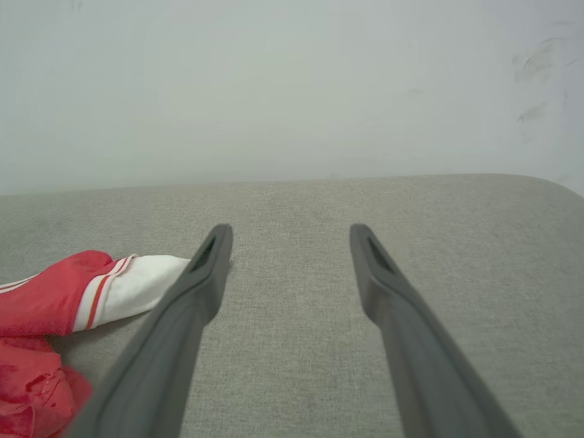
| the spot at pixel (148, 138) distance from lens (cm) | 58 |
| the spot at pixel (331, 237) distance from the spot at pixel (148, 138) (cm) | 45 |
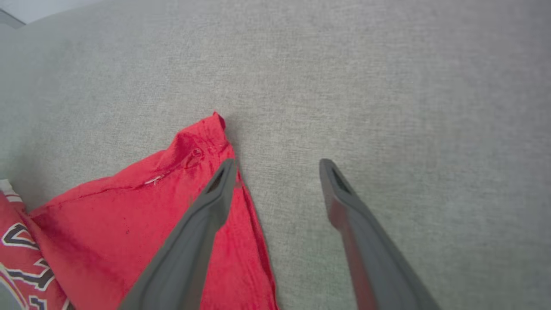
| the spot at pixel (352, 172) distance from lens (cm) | 15 |
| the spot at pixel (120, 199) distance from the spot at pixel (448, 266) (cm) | 25 |
